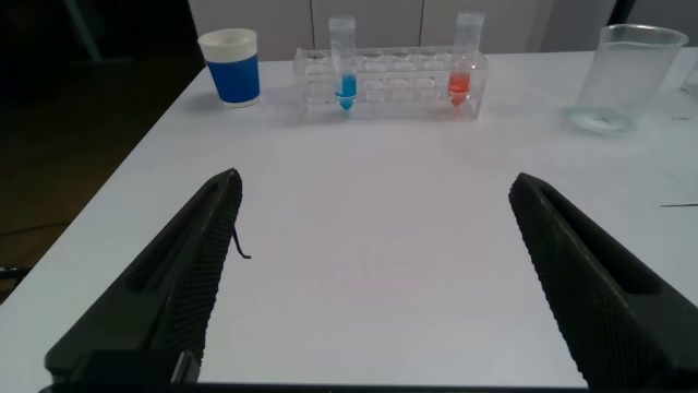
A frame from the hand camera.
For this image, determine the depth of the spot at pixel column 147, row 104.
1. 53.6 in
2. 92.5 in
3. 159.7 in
2

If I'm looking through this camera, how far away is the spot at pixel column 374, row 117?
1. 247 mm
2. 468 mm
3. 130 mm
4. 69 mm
2

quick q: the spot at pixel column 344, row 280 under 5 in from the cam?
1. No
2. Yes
1

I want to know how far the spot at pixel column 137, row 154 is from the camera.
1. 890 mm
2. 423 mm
2

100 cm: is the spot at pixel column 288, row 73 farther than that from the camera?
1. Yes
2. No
2

